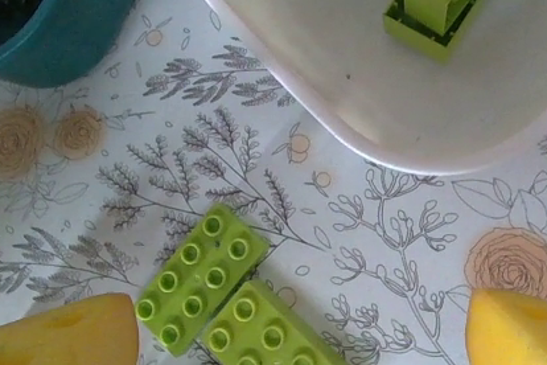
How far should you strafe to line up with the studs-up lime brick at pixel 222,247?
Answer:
3.3 cm left to line up with the studs-up lime brick at pixel 222,247.
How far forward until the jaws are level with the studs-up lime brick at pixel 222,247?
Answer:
Around 11.6 cm forward.
